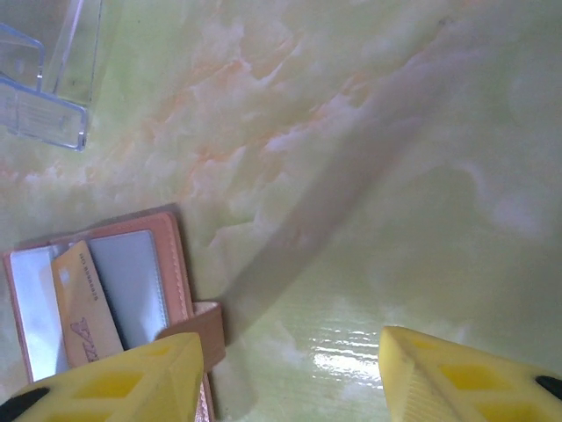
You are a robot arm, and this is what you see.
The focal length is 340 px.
<question>To get the thin gold-orange credit card seen at (90,336) out of the picture by the longest sideways route, do I slide it left or right?</question>
<answer>right</answer>
<question>To approach the thin gold-orange credit card seen at (90,336) from its side facing toward the gripper, should you come in from the left or right, in the camera's view?</question>
<answer>right</answer>
